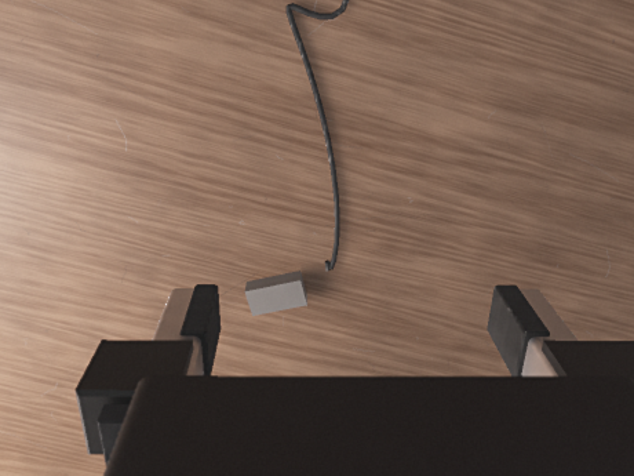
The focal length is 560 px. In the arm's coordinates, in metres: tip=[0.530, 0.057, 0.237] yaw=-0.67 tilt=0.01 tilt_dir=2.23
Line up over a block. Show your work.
Block: pixel (276, 293)
Going straight down, the gripper lands at: (327, 133)
Offset right in the picture ≈ -0.035 m
Offset up in the picture ≈ -0.116 m
Picture right, in the arm's axes = (cos(yaw), sin(yaw)) = (cos(-0.67), sin(-0.67)) = (0.784, -0.621)
Picture up, in the arm's axes = (-sin(yaw), cos(yaw)) = (0.621, 0.784)
Move = offset right × picture right + offset up × picture up = -0.035 × (0.784, -0.621) + (-0.116) × (0.621, 0.784) = (-0.099, -0.069) m
New position = tip + move = (0.530, 0.057) + (-0.099, -0.069) = (0.431, -0.012) m
Length of the move = √((-0.099)² + (-0.069)²) = 0.121 m
Lined up before the move (within 0.02 m)? 0.121 ≥ 0.02, so no
